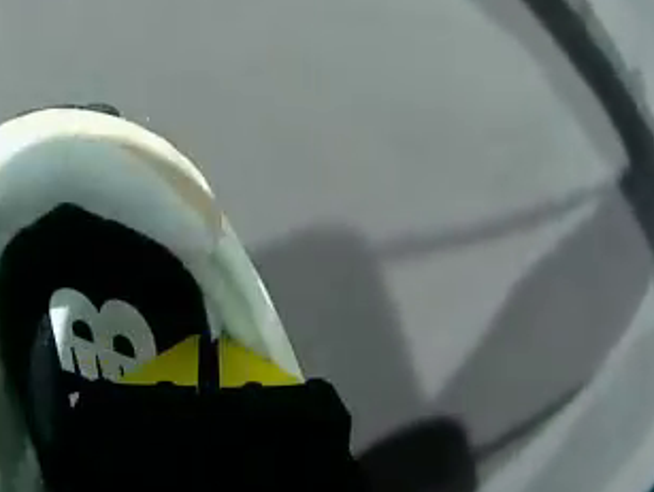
How far does the camera sit from the surface at column 478, row 433? (Unit: inches) Round it.
=> 9 inches
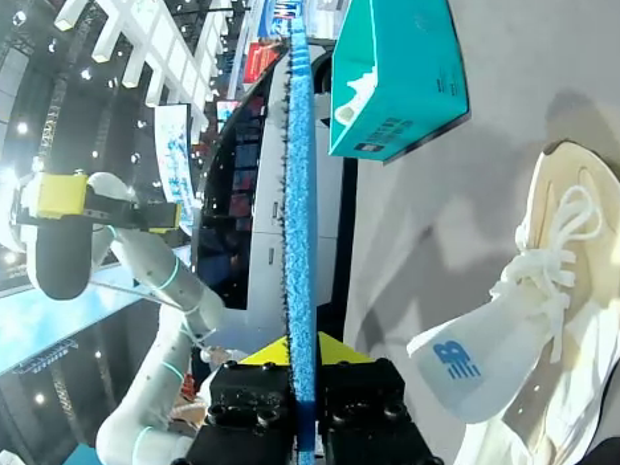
How far does the camera sit from the surface at column 249, row 54? (Unit: inches) Round it.
=> 236 inches
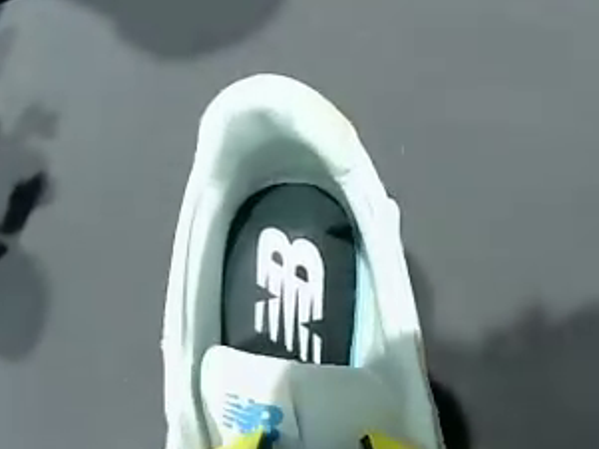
How far does the camera sit from the surface at column 594, row 92? (Unit: inches) Round it.
=> 9 inches
